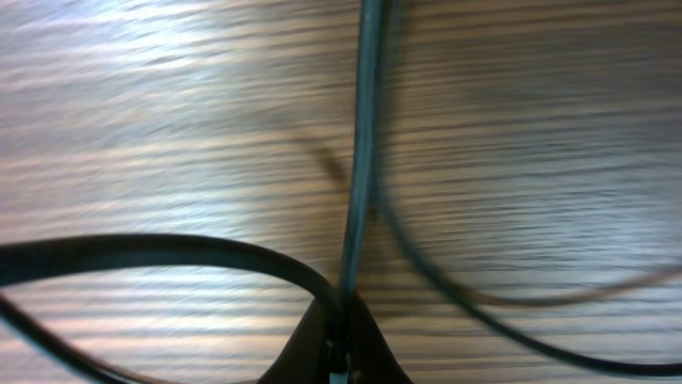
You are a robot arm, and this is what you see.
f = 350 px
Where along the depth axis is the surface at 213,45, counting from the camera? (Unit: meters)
around 0.068m
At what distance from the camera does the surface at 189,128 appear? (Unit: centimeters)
around 7.5cm
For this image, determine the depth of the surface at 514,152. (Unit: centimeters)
around 7.6cm
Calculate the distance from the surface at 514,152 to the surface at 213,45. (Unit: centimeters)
around 6.7cm
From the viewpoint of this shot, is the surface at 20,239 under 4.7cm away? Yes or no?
no
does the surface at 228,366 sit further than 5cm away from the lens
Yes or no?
yes
